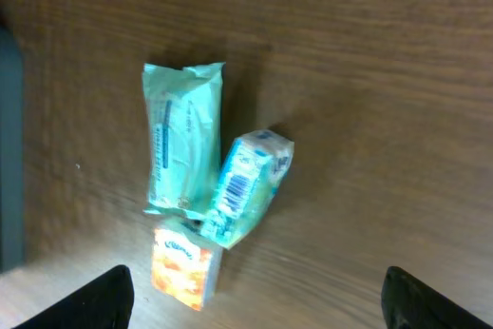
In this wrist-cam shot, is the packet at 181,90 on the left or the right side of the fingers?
left
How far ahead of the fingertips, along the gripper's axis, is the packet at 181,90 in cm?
15.1 cm
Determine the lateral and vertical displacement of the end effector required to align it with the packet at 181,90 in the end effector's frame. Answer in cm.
5.2 cm to the left / 3.1 cm up
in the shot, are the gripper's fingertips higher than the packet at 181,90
no
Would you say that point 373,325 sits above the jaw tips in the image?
no
